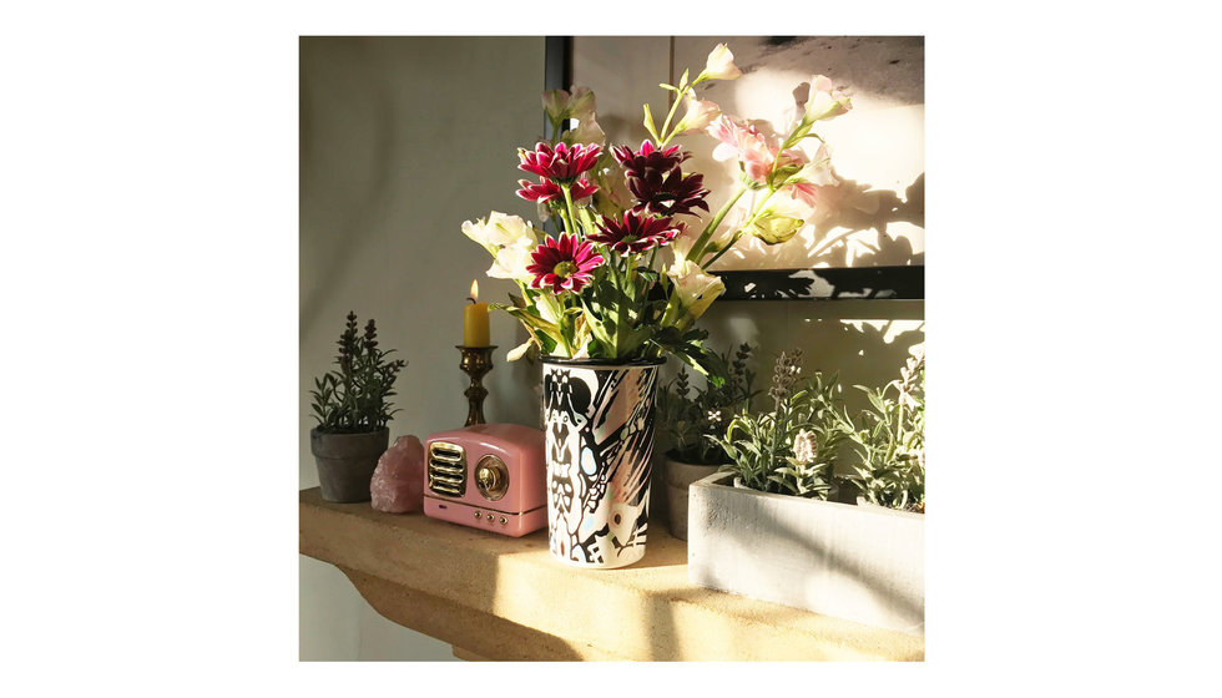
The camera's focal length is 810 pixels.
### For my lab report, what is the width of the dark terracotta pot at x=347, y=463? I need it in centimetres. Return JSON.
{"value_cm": 6.7}

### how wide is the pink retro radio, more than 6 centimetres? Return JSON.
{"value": true}

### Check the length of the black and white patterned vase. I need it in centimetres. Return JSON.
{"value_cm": 13.6}

